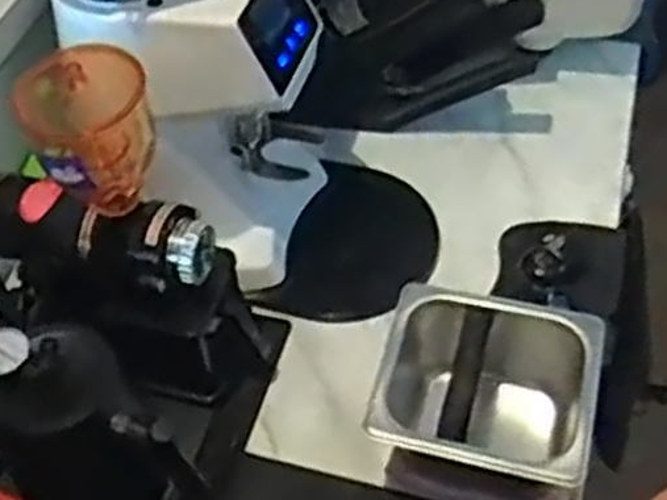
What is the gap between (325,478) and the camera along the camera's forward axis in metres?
0.899

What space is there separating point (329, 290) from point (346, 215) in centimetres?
8.6

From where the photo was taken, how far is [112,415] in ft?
2.580

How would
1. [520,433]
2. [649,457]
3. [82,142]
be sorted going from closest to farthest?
[82,142], [520,433], [649,457]

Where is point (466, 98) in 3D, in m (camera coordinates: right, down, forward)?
(0.153, -0.176, 1.150)

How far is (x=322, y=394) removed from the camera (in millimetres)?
960

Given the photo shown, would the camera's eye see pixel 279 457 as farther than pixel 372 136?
No

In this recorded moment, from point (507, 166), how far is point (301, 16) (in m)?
0.336

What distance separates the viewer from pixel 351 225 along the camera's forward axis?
110.0cm

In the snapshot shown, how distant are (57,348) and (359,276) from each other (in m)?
0.408

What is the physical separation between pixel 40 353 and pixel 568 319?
438mm

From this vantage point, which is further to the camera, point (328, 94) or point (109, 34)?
point (328, 94)

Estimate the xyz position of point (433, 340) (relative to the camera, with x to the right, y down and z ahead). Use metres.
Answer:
(0.088, 0.079, 0.903)

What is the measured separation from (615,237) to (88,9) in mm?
586

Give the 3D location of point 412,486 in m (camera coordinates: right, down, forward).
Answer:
(0.067, 0.204, 0.888)

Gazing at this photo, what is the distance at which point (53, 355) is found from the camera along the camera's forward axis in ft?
2.502

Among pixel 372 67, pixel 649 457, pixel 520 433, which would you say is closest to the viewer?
pixel 520 433

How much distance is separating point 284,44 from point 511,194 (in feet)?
1.156

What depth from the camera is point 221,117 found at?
917 millimetres

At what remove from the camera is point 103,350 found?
77.8 centimetres

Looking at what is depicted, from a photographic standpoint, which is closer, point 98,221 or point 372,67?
point 98,221

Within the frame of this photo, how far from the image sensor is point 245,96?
857 mm

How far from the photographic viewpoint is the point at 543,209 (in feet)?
3.557
